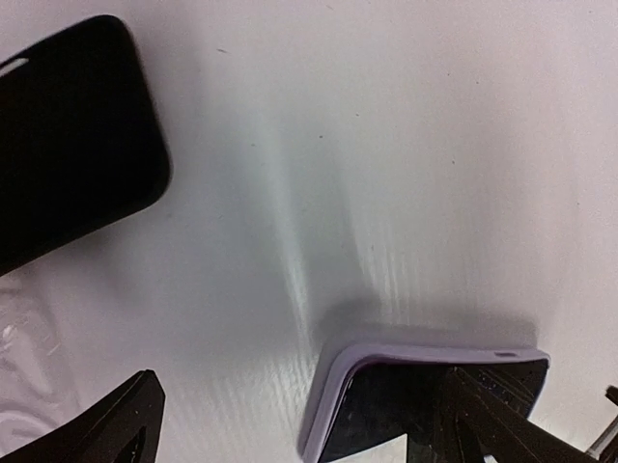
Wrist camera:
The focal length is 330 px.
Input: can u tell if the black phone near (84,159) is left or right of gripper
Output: left
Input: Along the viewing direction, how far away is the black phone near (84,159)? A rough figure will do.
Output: 10 centimeters
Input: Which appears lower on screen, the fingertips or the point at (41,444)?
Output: the point at (41,444)
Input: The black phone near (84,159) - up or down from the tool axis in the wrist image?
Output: up
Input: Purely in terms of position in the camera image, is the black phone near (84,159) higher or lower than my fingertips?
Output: higher
